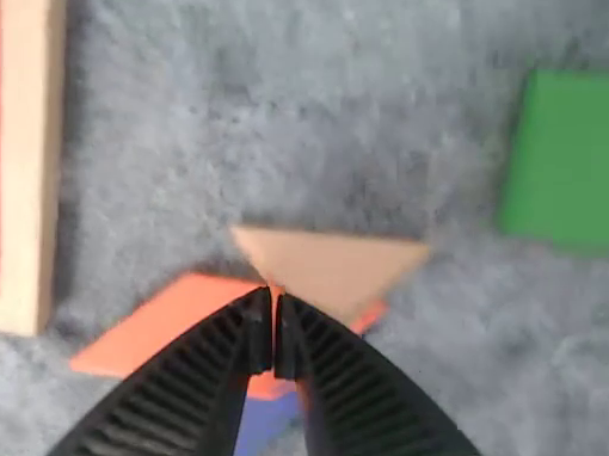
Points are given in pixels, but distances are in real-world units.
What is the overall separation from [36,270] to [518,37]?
11.7 centimetres

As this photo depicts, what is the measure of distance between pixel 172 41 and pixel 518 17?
0.072 m

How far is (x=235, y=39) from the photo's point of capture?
0.371ft

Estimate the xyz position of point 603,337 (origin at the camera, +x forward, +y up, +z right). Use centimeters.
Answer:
(13.8, -2.7, 7.5)

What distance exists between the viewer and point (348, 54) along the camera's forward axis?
11.4cm

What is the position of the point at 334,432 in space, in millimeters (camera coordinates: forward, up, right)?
(87, -32, 5)

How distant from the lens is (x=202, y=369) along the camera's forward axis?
3.89 inches

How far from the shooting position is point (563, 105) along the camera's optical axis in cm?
11.0

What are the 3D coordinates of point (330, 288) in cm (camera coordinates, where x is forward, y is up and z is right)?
(13.1, -1.5, 0.6)

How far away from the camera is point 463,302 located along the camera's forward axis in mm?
137

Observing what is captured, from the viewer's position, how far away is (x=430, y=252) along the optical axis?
132 millimetres

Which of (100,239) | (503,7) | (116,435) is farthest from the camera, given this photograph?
(100,239)

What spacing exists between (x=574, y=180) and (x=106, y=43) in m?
0.103

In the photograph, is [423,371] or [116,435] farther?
[423,371]

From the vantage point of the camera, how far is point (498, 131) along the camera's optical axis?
0.393 feet

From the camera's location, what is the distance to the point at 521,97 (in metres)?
0.117

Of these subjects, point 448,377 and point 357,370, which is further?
point 448,377

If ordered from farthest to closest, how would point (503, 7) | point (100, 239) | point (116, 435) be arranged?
1. point (100, 239)
2. point (503, 7)
3. point (116, 435)

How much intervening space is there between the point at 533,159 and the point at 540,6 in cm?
3.1

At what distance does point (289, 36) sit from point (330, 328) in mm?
61

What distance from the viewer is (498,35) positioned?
4.40 inches

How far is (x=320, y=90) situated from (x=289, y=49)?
0.035ft
